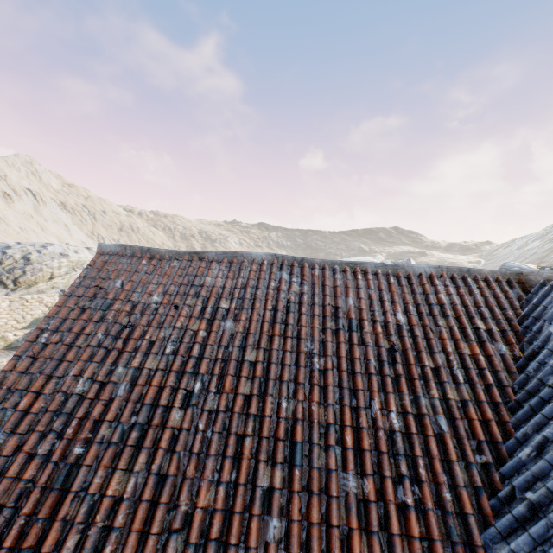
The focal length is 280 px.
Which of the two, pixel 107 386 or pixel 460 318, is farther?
pixel 460 318

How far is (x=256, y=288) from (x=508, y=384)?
12.1 ft

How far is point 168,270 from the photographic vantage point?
16.3ft

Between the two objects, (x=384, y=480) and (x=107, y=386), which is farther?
(x=107, y=386)

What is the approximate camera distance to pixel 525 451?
9.38 feet

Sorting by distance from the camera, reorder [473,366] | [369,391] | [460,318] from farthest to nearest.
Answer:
[460,318], [473,366], [369,391]

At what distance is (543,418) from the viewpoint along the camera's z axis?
298 cm

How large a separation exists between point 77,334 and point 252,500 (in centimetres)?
331

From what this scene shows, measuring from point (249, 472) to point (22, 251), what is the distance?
106 feet

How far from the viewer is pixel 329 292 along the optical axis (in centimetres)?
462

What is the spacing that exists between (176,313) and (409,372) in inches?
137

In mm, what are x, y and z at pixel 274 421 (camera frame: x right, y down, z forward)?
(-26, 1714, 3275)

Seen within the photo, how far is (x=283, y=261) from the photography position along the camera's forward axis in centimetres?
506

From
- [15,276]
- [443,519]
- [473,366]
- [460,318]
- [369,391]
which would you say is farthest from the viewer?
[15,276]

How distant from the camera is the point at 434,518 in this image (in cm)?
265

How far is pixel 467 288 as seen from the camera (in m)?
4.68

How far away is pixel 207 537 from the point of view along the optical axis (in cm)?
257

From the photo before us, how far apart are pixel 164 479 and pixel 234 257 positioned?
133 inches

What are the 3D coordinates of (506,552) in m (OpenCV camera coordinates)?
(1.97, 2.36, 2.36)

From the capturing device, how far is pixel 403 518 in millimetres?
2680

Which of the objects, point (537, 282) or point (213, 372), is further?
point (537, 282)

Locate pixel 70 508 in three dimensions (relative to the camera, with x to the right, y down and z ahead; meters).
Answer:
(-2.03, 2.28, 2.72)

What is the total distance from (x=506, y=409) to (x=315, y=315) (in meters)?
2.58
